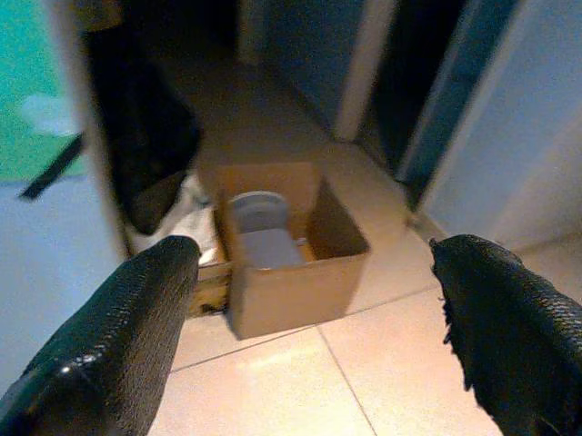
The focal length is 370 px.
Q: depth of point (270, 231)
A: I'd estimate 979 millimetres.
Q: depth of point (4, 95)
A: I'd estimate 358 millimetres.
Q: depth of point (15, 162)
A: I'd estimate 401 millimetres.
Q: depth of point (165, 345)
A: I'd estimate 78 millimetres.
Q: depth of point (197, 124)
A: I'd estimate 622 millimetres.
